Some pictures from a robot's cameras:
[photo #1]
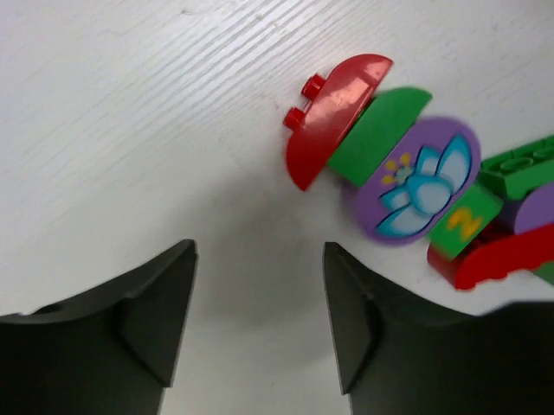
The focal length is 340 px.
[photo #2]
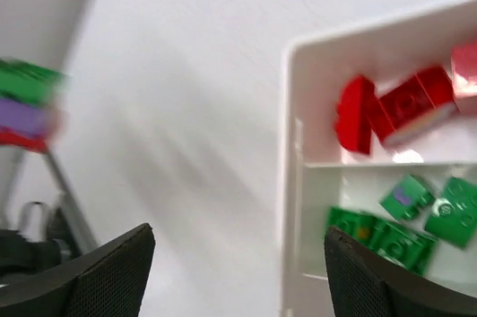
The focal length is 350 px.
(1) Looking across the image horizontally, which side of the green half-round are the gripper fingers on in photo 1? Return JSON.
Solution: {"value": "left"}
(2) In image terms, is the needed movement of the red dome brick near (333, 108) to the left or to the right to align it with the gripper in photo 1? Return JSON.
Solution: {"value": "left"}
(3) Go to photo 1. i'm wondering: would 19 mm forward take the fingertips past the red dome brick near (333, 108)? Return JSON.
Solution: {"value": false}
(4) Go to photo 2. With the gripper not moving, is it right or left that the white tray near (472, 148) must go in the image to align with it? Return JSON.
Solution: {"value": "left"}
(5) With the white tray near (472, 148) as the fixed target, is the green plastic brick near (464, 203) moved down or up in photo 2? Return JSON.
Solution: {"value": "up"}
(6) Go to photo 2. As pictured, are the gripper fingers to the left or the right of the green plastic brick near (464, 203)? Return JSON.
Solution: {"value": "left"}
